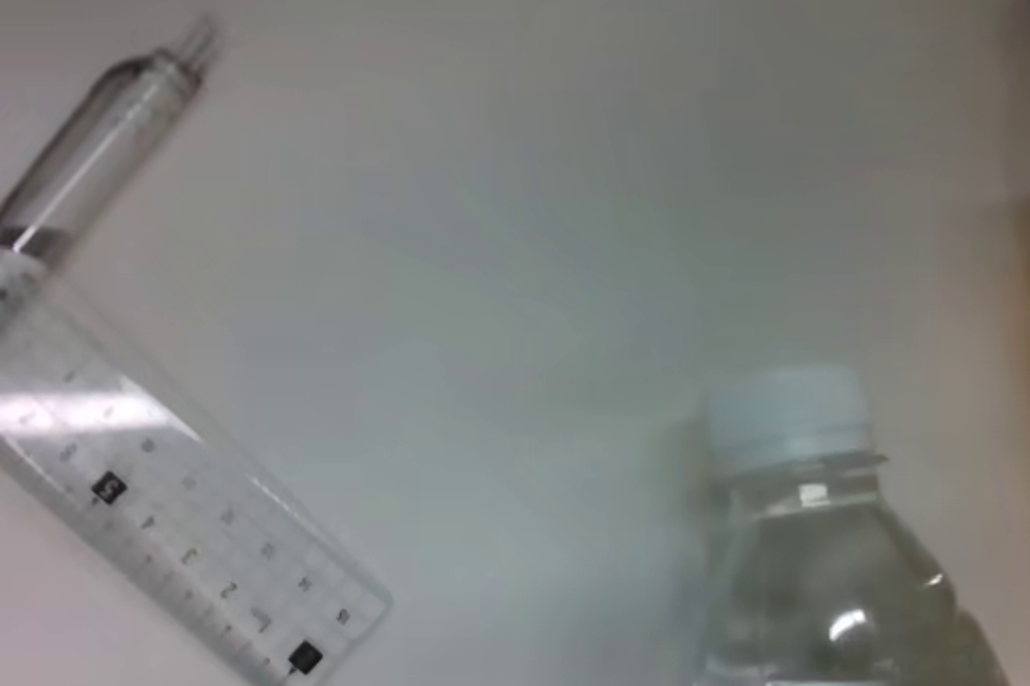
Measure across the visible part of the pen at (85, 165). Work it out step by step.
Physical size ≈ 6.4 cm
Edges: (13, 256), (204, 17)
Size in pixels = √((204 − 13)² + (256 − 17)²) = 306 px
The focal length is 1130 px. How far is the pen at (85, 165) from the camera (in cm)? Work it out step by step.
Distance from the camera = focal length × physical size ÷ size in pixels = 1130 × 6.4 ÷ 306 = 23.6 cm
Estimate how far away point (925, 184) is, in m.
0.259
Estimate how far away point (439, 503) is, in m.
0.234
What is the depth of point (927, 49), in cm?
26.4
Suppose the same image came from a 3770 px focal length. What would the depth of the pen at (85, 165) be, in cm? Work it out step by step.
Distance from the camera = focal length × physical size ÷ size in pixels = 3770 × 6.4 ÷ 306 = 78.8 cm
